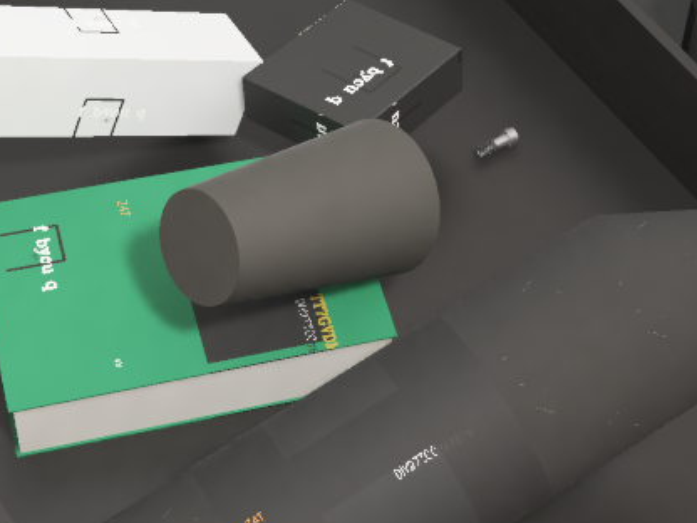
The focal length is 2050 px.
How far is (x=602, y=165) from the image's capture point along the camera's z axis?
1038mm

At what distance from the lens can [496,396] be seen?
2.565 ft

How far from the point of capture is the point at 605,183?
40.56 inches

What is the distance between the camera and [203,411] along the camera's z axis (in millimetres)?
932

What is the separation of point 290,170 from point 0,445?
7.30 inches

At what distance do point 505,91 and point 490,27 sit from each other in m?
0.047

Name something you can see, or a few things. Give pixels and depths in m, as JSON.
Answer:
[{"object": "box", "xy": [352, 76], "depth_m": 0.988}, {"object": "cup", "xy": [304, 218], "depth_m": 0.859}]

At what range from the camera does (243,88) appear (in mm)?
997

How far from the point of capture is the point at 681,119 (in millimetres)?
1006

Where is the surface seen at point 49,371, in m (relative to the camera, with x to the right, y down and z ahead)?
(-0.130, 0.048, 0.906)

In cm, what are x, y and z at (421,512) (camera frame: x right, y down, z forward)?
(2.8, 9.5, 77.9)

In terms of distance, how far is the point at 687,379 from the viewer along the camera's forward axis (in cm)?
80.0

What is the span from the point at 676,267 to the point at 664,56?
224 millimetres

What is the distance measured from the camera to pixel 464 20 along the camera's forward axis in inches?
43.30
